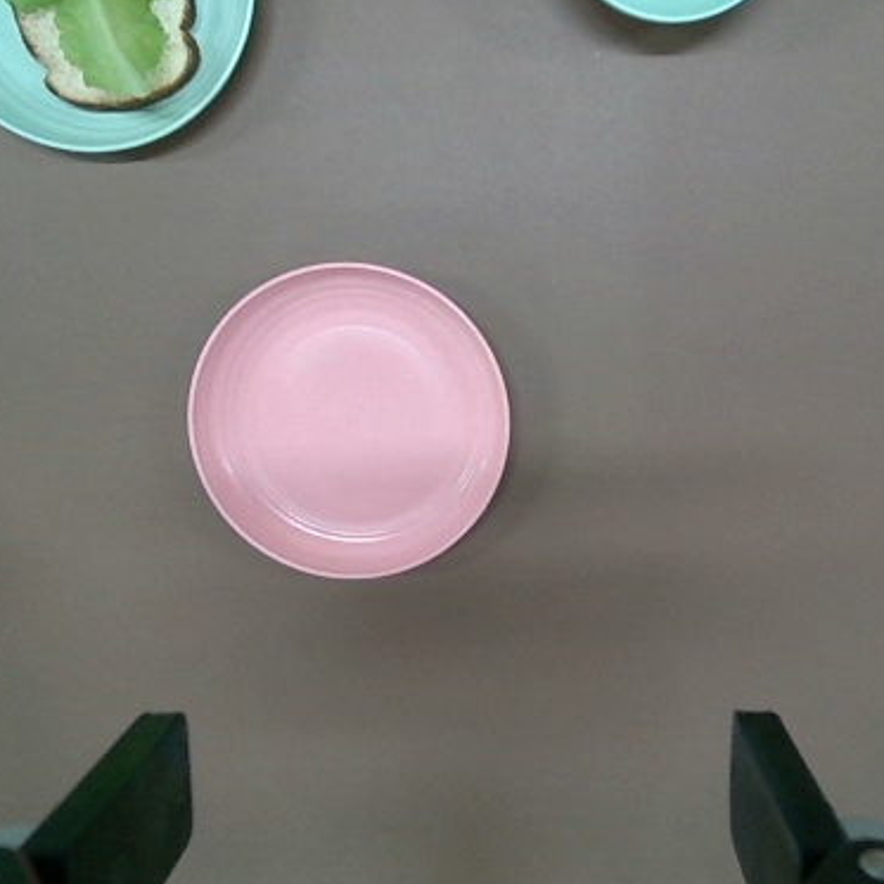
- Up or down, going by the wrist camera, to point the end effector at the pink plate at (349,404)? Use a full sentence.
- To face the pink plate head-on, the arm should shift in its camera frame up.
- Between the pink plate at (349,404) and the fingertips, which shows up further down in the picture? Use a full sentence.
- The fingertips are further down in the picture.
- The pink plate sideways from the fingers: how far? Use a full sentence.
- For the fingers to line up with the pink plate, the hand should shift 100 mm to the left.
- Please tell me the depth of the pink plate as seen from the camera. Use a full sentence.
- The z-distance from the camera to the pink plate is 585 mm.
